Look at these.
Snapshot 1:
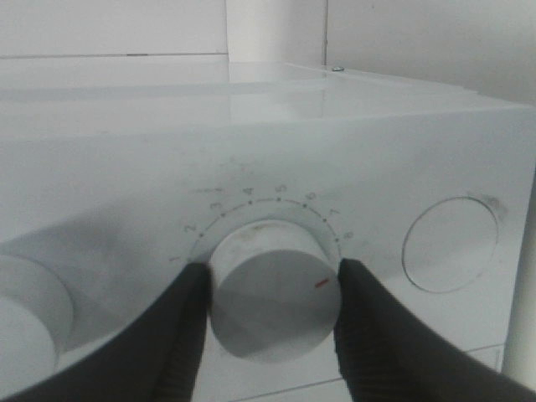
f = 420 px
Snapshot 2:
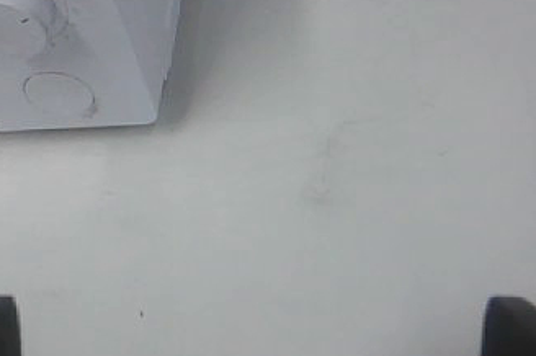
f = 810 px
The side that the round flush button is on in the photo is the left.
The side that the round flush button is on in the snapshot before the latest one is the right.
